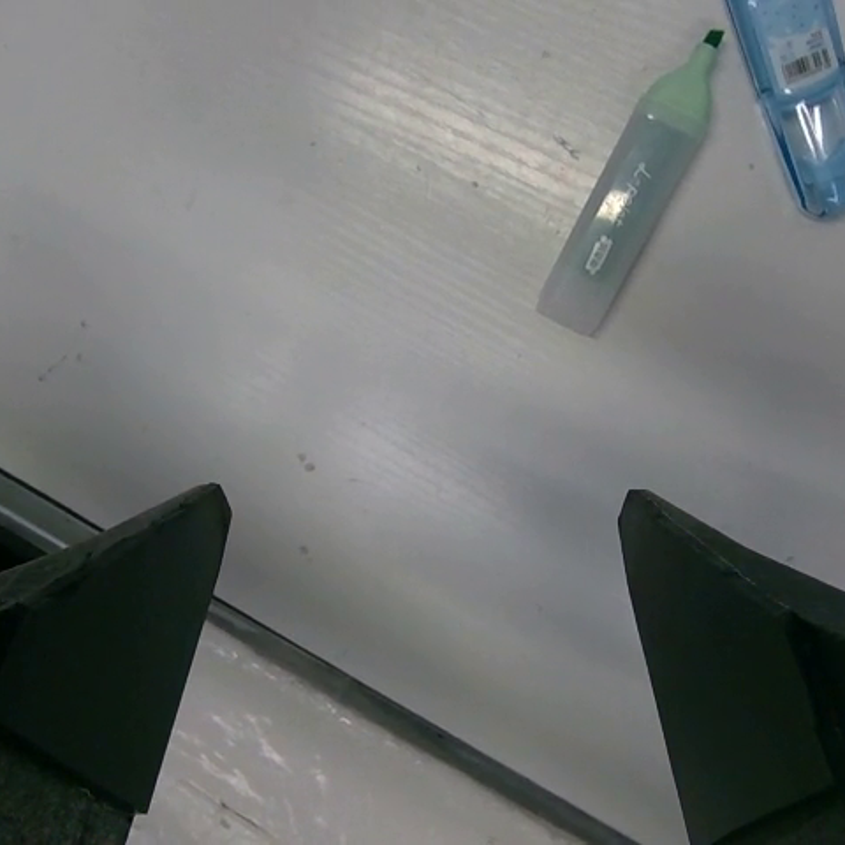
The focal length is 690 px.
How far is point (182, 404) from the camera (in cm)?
29.9
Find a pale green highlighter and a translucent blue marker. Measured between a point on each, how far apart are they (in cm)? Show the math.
Pale green highlighter: pixel (629, 191), depth ~ 22.7 cm
Translucent blue marker: pixel (803, 87), depth ~ 20.7 cm
Gap across the image ~ 5.4 cm
Depth gap = 22.7 - 20.7 = 2.0 cm
Distance = sqrt(gap across the image**2 + depth gap**2) = sqrt(5.4**2 + 2.0**2) = 5.8 cm
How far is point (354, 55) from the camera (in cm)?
24.8
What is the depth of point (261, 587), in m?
0.312
